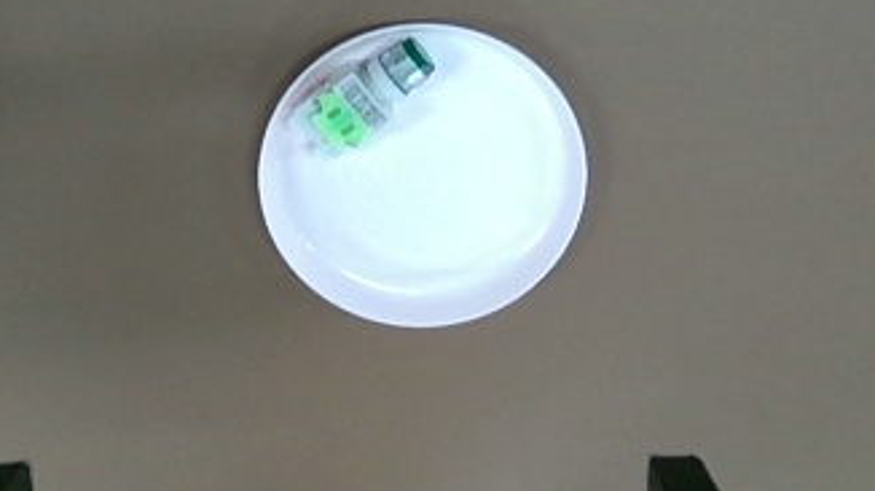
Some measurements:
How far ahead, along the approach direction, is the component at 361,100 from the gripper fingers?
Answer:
39.9 centimeters.
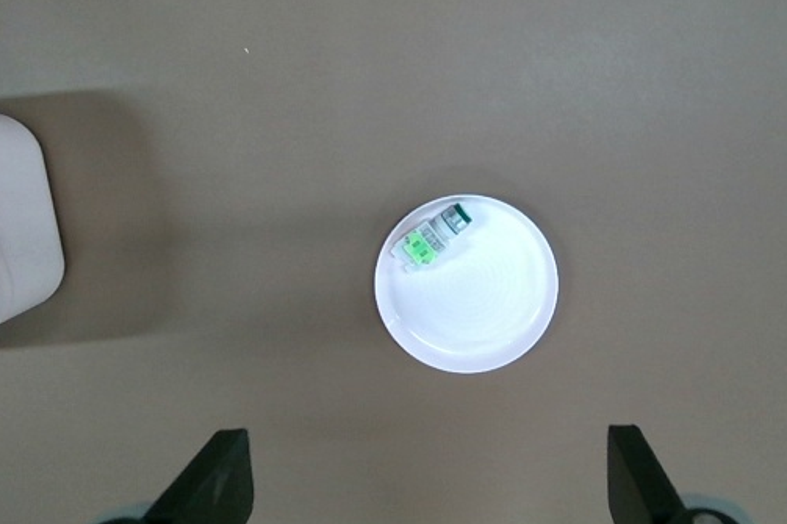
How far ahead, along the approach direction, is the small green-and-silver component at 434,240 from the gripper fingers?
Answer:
43.1 centimeters.
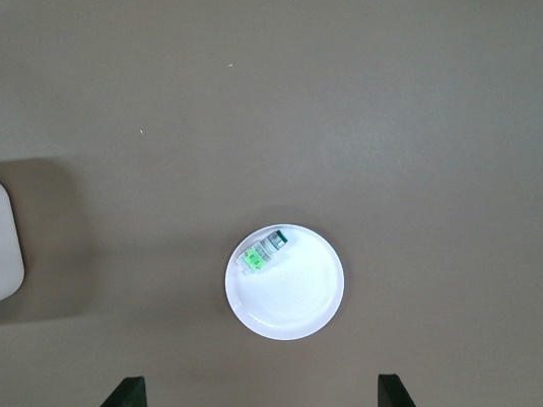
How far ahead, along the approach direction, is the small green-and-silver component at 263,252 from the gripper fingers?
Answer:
43.2 centimeters.
